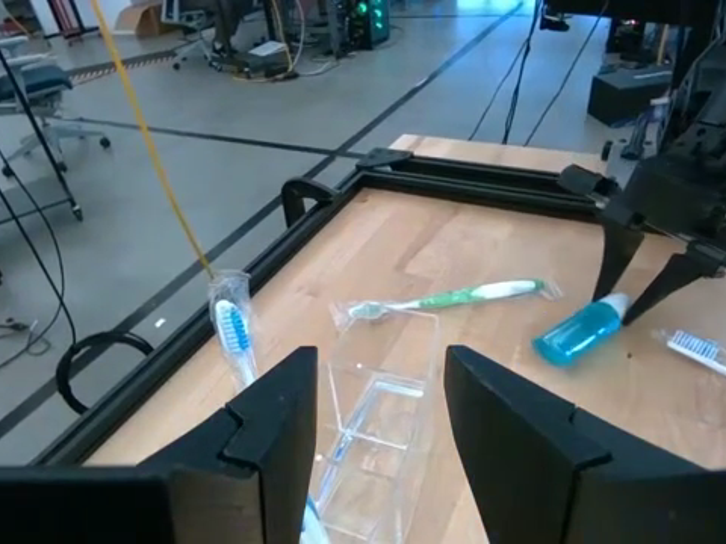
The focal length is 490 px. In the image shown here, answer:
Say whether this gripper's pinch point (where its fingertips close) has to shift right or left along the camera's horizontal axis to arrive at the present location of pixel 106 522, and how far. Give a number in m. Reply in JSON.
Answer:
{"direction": "left", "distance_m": 0.023}

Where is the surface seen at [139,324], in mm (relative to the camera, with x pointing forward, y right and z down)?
(1716, -805, 188)

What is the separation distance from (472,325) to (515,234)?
0.493 ft

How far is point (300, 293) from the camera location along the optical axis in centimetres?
48.4

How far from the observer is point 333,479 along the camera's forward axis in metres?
0.325

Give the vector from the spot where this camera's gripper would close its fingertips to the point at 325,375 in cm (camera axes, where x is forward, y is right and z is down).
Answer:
(28.7, -3.4, 6.4)

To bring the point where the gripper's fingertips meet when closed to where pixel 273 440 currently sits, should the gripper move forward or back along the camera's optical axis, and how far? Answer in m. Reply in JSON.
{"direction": "back", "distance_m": 0.045}

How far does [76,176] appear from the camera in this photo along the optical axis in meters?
2.814

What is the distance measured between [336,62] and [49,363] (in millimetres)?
3474

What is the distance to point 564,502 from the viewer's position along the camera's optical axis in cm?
6.2

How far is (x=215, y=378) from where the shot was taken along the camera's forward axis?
0.403 m

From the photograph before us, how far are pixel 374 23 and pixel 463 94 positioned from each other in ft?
4.959

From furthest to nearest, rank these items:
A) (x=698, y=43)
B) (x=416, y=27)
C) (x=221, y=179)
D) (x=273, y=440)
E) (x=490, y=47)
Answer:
1. (x=416, y=27)
2. (x=490, y=47)
3. (x=221, y=179)
4. (x=698, y=43)
5. (x=273, y=440)

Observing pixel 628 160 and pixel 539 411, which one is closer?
pixel 539 411

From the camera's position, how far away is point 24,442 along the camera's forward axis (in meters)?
1.337

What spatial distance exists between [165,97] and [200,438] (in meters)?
4.402

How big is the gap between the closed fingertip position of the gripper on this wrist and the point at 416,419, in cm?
26.5

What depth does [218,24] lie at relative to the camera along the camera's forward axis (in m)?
4.261

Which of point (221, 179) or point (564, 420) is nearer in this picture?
point (564, 420)

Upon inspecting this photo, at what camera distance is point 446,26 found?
15.985 feet

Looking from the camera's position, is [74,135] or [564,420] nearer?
[564,420]

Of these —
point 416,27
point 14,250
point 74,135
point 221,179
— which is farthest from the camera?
point 416,27

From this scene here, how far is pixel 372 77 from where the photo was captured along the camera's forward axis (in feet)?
12.387

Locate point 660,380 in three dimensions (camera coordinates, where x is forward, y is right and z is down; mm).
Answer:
(371, 218, 80)

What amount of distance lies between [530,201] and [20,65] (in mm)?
3085

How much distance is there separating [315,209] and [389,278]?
0.148 m

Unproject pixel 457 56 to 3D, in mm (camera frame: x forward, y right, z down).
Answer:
(4007, 756, -1739)
